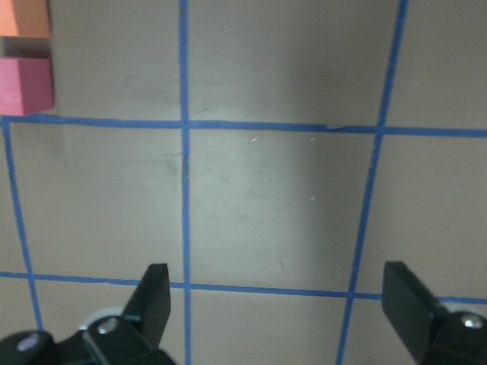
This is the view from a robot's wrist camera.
pre-approach end effector alignment for the orange block at column 24, row 18:
Left: 256 millimetres / up: 163 millimetres
distance from fingertips to the purple block at column 26, row 79:
379 millimetres
the orange block at column 24, row 18 offset from the fingertips along pointing direction:
250 millimetres
